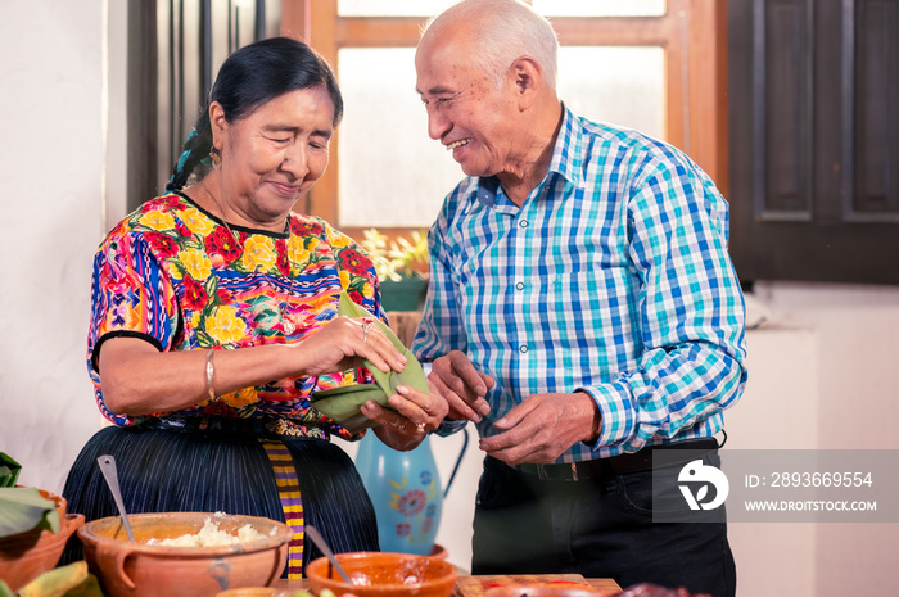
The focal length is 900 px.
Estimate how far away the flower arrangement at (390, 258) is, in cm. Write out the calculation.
Edge pixels: (360, 243), (427, 243)
Real size ≈ 25.2 cm
Size in the image = 427 - 360 = 67 px
Depth = focal length · real size / size in the image = 900 · 25.2 / 67 = 338.5 cm
